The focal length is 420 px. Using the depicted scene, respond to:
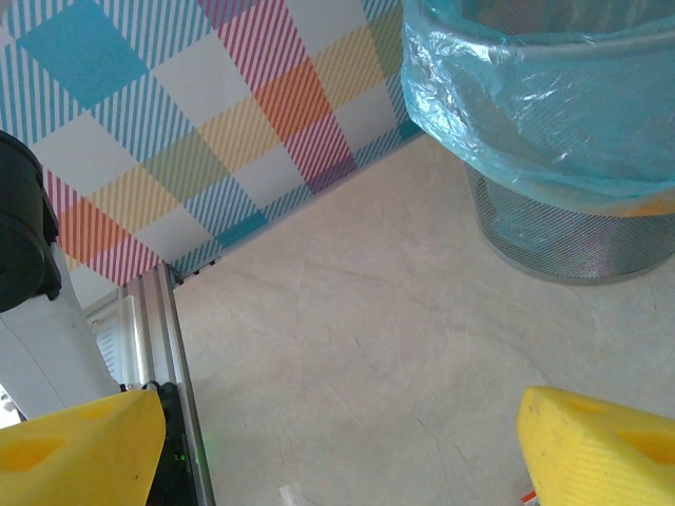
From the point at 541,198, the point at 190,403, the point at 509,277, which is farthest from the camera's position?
the point at 190,403

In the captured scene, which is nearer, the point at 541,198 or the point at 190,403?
the point at 541,198

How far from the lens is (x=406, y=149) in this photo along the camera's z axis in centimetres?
61.0

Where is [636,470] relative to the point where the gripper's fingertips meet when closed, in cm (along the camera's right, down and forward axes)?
(4.2, -0.4, -3.4)

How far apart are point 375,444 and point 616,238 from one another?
284 millimetres

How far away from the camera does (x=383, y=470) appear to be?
38.9cm

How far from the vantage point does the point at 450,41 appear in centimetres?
24.7

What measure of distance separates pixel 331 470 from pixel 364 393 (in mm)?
80

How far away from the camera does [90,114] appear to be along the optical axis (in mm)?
477

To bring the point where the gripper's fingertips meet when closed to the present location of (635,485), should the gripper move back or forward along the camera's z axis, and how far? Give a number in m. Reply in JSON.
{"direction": "back", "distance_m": 0.034}

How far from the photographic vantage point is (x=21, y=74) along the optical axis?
1.398ft

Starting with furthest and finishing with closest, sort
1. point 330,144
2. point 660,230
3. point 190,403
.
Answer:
point 330,144 > point 190,403 > point 660,230

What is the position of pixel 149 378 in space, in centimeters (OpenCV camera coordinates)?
(-24.4, 16.6, 54.9)

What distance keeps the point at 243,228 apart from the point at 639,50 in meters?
0.58

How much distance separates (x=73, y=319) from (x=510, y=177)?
306 millimetres

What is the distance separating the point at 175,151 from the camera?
54.9 centimetres

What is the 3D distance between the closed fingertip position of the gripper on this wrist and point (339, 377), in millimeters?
376

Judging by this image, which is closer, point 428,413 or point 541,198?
point 541,198

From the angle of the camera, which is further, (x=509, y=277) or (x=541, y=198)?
(x=509, y=277)

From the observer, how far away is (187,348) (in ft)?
1.82

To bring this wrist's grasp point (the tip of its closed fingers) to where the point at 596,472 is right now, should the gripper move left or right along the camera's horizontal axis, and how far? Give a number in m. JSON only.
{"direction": "right", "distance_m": 0.041}

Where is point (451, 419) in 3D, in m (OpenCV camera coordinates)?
(0.113, 0.157, 0.392)

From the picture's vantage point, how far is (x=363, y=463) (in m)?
0.40

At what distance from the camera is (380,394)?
1.407 ft

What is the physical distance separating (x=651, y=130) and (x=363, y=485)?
360 millimetres

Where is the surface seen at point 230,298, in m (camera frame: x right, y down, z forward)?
(-0.141, 0.062, 0.574)

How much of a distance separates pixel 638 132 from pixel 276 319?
413mm
